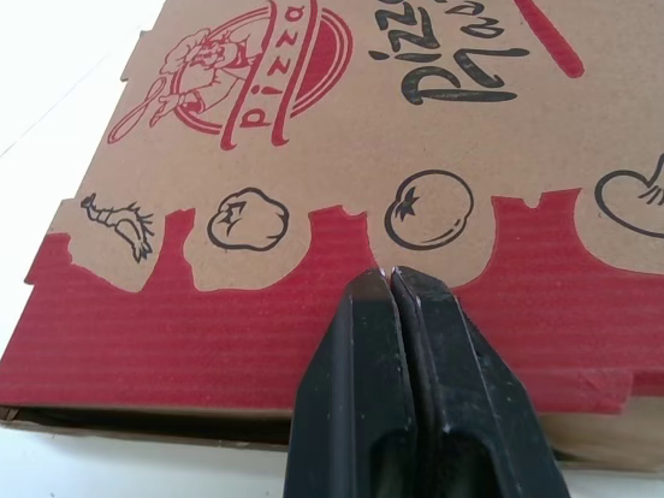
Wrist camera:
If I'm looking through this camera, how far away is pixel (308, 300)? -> Maybe 10.9 centimeters.
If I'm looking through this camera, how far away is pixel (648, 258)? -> Maybe 9.1 centimeters.
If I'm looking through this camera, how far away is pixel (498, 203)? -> Maybe 10.9 centimeters.
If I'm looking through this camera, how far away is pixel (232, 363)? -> Maybe 10.8 centimeters.
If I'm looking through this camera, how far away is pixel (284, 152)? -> Maybe 13.5 centimeters.
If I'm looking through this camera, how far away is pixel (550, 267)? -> Maybe 9.7 centimeters.
